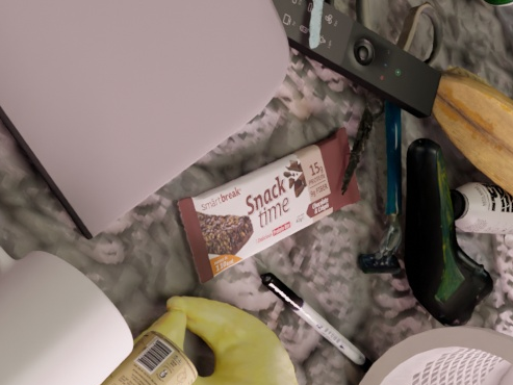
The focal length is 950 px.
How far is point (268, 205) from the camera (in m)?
0.63
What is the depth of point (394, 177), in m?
0.70
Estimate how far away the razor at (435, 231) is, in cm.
72.6
